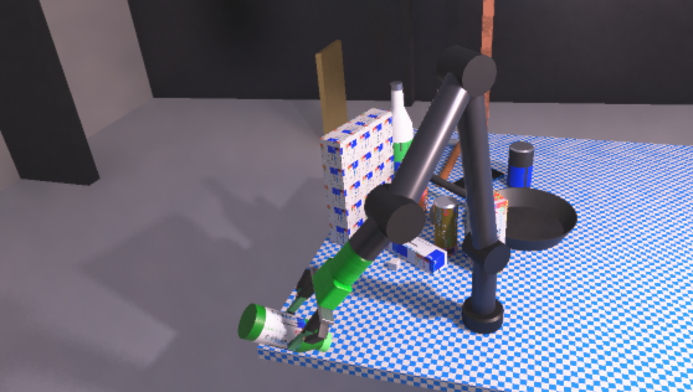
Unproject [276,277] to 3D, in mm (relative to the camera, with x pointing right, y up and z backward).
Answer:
(-305, -360, -2377)

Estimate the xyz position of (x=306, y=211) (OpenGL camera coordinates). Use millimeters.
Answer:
(-210, -82, -2845)

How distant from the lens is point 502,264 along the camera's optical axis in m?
0.89

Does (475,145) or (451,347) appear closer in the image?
(475,145)

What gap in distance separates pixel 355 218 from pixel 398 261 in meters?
0.15

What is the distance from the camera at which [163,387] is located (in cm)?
190.6

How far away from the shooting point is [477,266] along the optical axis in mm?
899

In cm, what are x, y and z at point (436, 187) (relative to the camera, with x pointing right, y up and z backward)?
(25.3, 2.2, -143.4)

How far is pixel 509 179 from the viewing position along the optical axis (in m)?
1.38

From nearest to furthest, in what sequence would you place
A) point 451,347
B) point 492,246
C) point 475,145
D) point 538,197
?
1. point 475,145
2. point 492,246
3. point 451,347
4. point 538,197

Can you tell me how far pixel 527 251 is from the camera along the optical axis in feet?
3.77

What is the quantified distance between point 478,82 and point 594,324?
21.40 inches

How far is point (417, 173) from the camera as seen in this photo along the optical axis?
671 millimetres

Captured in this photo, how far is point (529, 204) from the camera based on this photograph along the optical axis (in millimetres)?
1298

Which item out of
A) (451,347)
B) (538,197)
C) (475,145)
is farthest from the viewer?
(538,197)

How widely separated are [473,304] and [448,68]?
1.496 ft

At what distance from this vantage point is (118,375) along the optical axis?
77.88 inches

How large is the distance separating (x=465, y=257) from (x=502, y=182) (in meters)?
0.37

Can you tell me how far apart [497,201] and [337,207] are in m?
0.36

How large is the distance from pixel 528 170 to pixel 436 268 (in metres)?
0.44

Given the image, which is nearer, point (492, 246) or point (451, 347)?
point (492, 246)

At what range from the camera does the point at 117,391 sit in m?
1.92
